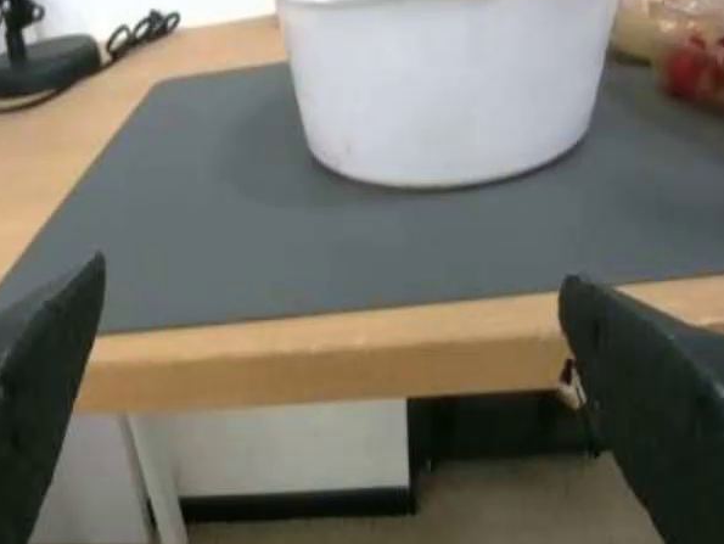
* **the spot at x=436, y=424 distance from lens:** 52.9 in.
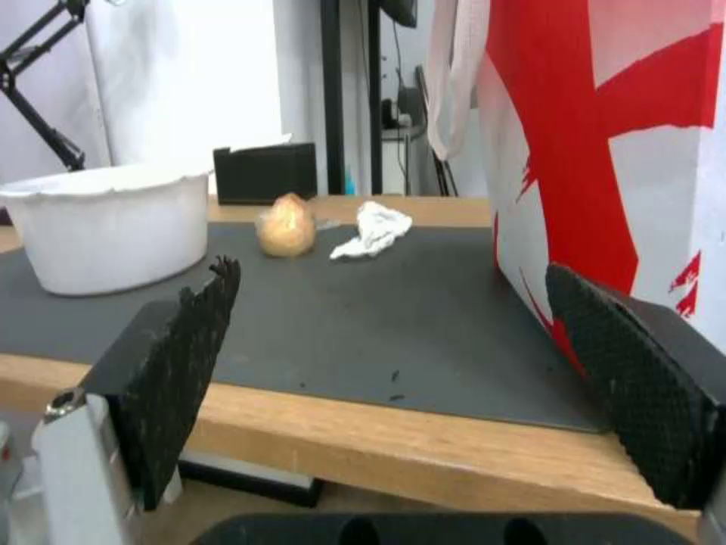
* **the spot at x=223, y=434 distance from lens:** 9.7 in.
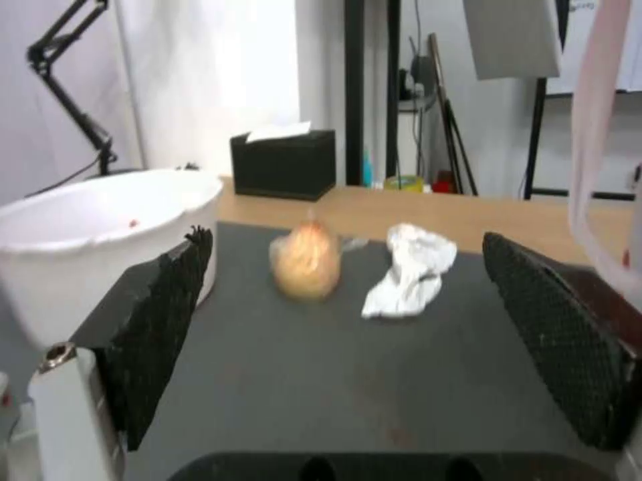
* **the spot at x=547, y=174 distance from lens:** 102.5 in.
